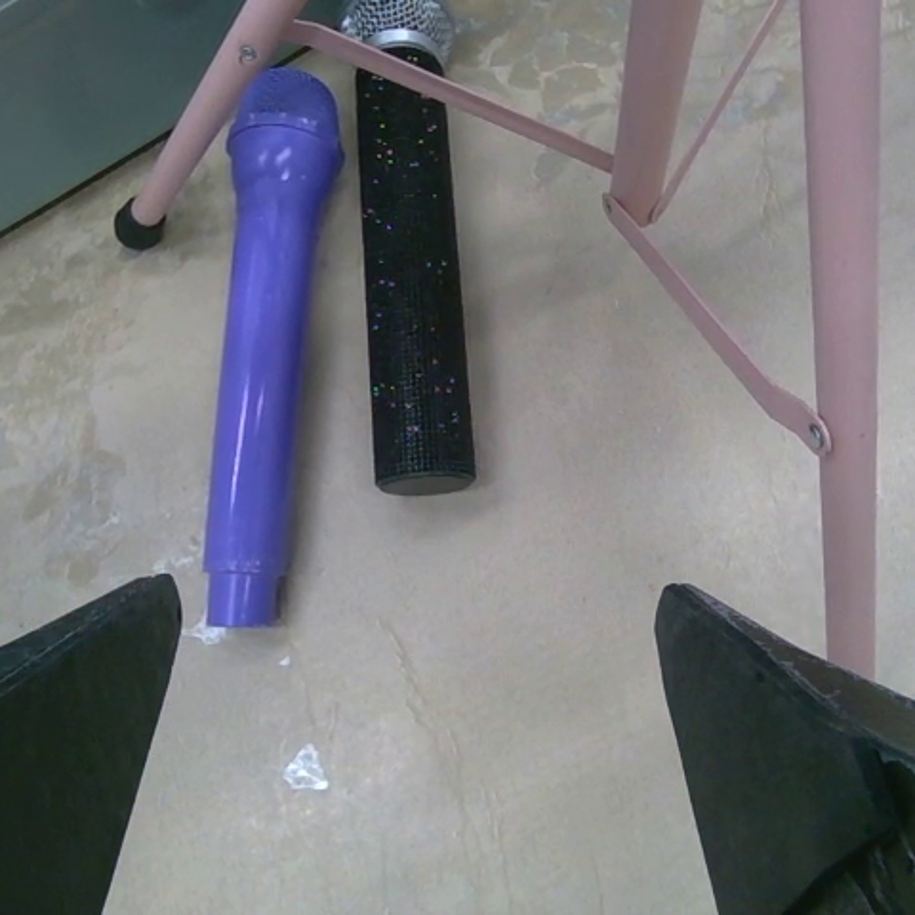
Is the pink tripod left or right of the robot hand?
Answer:
In this image, the pink tripod sits on the gripper's right.
Estimate the straight-line distance from the gripper tips to the black silver-headed microphone located at (403, 147).
Answer:
The black silver-headed microphone located at (403, 147) is located 24.4 centimetres from the end effector's fingertips.
The purple microphone located at (286, 151), left or right of the fingertips, and how much?
Answer:
Centering the tool tip on the purple microphone located at (286, 151) calls for a sideways translation of 6.2 centimetres to the left.
Need to know: does aligning with the tripod leg located at (835, 258) require a leftward move of the jaws?
Answer:
No.
How far past the fingertips, in the pointing direction, is the tripod leg located at (835, 258)?
Answer:
To be level with the tripod leg located at (835, 258), the gripper must still advance 6.6 centimetres.
